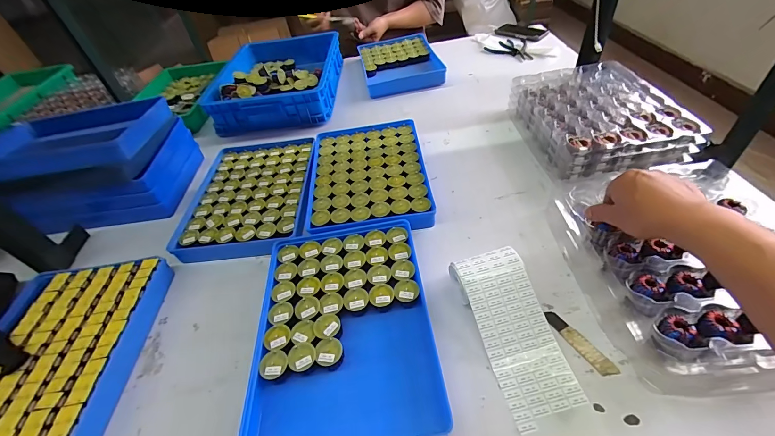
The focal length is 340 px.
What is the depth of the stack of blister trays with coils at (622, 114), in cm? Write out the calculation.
Opposite edges: (512, 84), (711, 132)
True span ≈ 42.5 cm
Apparent span = sqrt((711 - 512)^2 + (132 - 84)^2) = 205 px
Depth = focal length * true span / apparent span = 340 * 42.5 / 205 = 70.5 cm
